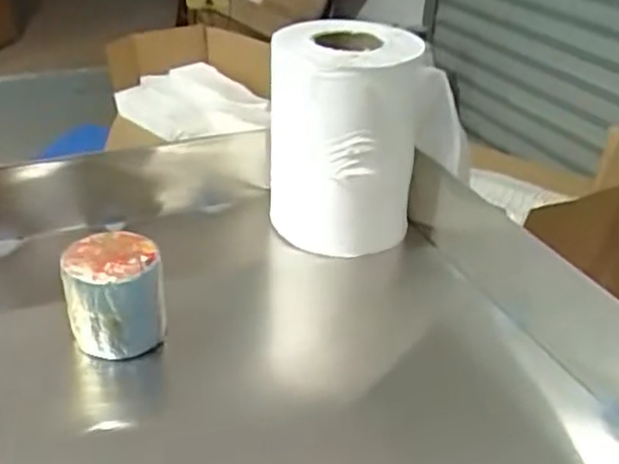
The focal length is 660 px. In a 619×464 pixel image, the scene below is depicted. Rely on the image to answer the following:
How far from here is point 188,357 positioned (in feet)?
3.197

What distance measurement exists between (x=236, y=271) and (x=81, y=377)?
307 mm

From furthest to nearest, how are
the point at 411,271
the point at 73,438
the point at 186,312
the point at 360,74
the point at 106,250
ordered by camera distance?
the point at 73,438, the point at 186,312, the point at 411,271, the point at 360,74, the point at 106,250

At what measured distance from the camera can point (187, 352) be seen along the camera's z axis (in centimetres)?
96.8

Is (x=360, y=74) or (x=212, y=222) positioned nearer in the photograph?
(x=360, y=74)

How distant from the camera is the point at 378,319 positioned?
2.808 ft

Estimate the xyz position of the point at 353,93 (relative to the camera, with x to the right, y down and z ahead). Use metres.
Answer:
(0.045, -0.141, 0.675)

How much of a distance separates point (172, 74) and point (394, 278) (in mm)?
1774

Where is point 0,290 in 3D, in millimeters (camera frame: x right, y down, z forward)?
(-401, 76, 859)

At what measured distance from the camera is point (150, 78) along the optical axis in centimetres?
241.1

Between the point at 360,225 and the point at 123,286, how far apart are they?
0.984 ft

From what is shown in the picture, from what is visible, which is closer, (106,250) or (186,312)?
(106,250)

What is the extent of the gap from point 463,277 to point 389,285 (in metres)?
0.098

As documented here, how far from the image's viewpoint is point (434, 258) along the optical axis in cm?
79.4

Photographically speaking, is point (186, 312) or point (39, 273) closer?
point (39, 273)

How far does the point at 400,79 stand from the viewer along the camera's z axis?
68.6cm

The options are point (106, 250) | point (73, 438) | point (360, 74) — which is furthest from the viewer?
point (73, 438)

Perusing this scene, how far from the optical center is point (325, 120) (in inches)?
27.08

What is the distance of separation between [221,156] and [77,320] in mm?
316

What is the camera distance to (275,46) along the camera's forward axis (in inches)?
29.25

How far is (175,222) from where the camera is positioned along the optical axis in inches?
33.82

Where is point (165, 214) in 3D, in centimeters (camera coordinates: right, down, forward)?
(-18.3, -2.3, 84.3)

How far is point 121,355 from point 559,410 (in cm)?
41.5
